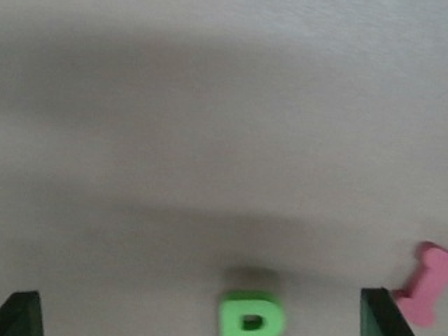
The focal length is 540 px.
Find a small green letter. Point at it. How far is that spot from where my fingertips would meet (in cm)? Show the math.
Where the fingertips would meet: pixel (202, 298), depth ~ 16.4 cm
Small green letter: pixel (252, 315), depth ~ 21.8 cm
Ahead = object depth - fingertip depth = 21.8 - 16.4 = 5.4 cm
Right of the fingertips ~ 1.7 cm
Down from the fingertips ~ 2.7 cm
Straight-line distance = sqrt(ahead**2 + right**2 + down**2) = sqrt(5.4**2 + 1.7**2 + 2.7**2) = 6.3 cm
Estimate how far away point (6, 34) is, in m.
0.20
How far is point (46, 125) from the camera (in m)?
0.21
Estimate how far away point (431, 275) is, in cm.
21.0
